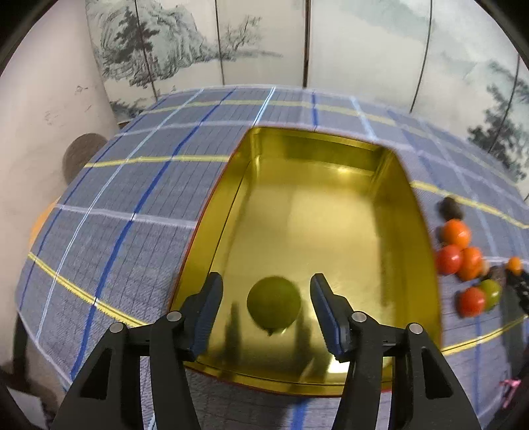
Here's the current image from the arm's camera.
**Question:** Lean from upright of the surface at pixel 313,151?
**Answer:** around 1°

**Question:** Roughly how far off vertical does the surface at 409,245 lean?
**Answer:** around 1°

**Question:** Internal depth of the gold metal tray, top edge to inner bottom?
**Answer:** around 4.2 cm

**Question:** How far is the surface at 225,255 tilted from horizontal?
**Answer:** around 12°

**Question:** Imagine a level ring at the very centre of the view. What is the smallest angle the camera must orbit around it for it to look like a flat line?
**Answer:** around 52°

